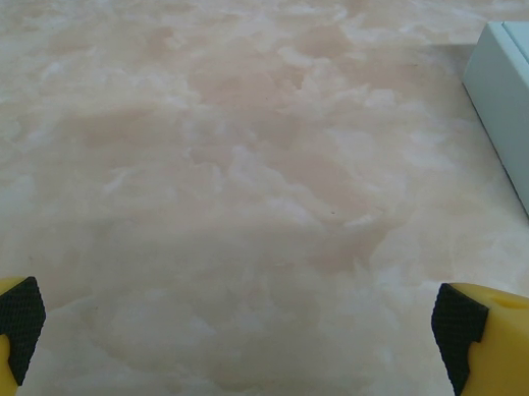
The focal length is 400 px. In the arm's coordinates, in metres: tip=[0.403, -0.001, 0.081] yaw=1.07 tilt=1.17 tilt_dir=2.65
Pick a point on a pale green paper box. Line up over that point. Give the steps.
Pale green paper box: pixel (516, 74)
Going straight down, the gripper lands at: (236, 371)
Gap right in the picture: about 0.130 m
Gap up in the picture: about 0.115 m
Picture right, in the arm's axes = (cos(yaw), sin(yaw)) = (cos(1.07), sin(1.07)) = (0.480, 0.877)
Picture up, in the arm's axes = (-sin(yaw), cos(yaw)) = (-0.877, 0.480)
Move = gap right * picture right + gap up * picture up = 0.130 * (0.480, 0.877) + 0.115 * (-0.877, 0.480) = (-0.038, 0.169) m
New position = tip + move = (0.403, -0.001) + (-0.038, 0.169) = (0.365, 0.168) m
Distance to move = sqrt((-0.038)^2 + 0.169^2) = 0.173 m
Lined up before moving (within 0.02 m)? 0.173 >= 0.02, so no
